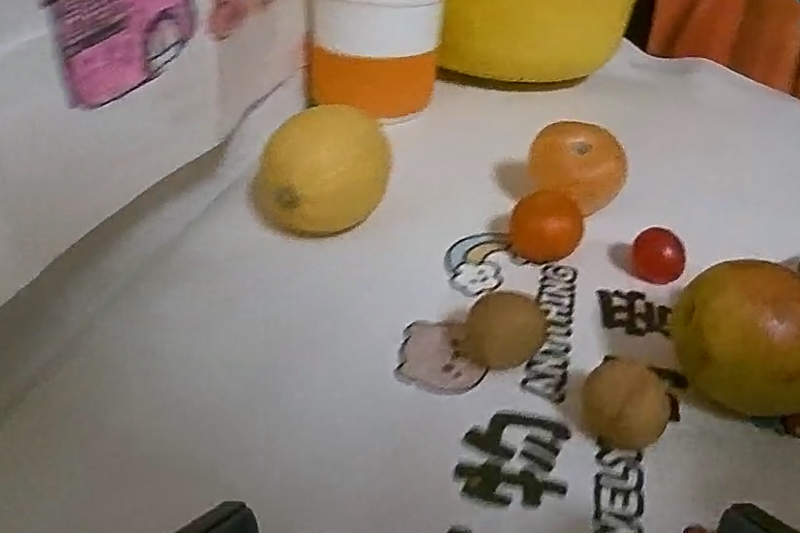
Verify: width of the lemon > 9 centimetres? Reply YES or NO. NO
How far away does the yellow bowl sit from the point where this was shot, in centimeters? Roughly is fine. 43 centimetres.
Can you tell how far the red cherry tomato is from the camera, in centimeters? Roughly is fine. Around 30 centimetres.
Hey, which is nearer the camera, the lemon or the large mango? The large mango sits closer.
